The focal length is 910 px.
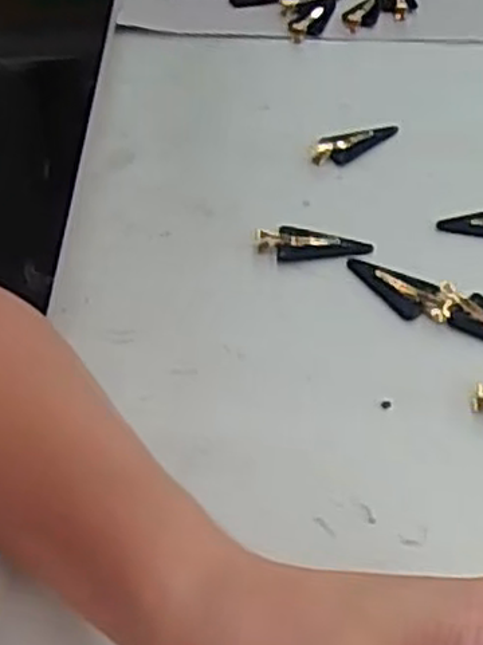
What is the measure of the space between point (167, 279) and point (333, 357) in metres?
0.100

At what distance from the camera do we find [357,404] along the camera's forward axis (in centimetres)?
41.7

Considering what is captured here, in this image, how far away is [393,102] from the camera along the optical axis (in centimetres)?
58.6

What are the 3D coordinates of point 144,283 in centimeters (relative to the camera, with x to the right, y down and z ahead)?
(-5.0, -2.0, 47.3)

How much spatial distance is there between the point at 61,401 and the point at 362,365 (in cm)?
15.5

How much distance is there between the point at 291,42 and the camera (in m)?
0.640

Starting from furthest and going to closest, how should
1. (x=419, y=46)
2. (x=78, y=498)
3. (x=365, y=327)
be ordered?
(x=419, y=46) → (x=365, y=327) → (x=78, y=498)

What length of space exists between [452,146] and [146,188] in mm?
196

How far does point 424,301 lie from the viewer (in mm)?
452

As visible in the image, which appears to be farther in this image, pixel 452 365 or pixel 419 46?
pixel 419 46

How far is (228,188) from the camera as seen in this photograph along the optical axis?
0.529 meters

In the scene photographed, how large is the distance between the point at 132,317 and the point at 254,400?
0.256 ft

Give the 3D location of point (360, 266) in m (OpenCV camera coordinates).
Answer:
(0.063, -0.030, 0.475)

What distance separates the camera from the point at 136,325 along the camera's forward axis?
0.452m

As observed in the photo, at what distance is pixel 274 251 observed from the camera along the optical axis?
484 millimetres

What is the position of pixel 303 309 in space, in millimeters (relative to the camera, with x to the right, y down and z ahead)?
(32, -7, 459)

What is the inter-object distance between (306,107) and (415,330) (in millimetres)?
201

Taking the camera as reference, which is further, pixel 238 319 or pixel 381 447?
pixel 238 319

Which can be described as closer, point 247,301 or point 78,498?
point 78,498

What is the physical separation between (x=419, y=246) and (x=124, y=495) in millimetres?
258

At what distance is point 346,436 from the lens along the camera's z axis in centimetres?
40.7

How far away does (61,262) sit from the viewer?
486mm

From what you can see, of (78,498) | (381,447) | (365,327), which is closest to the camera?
(78,498)
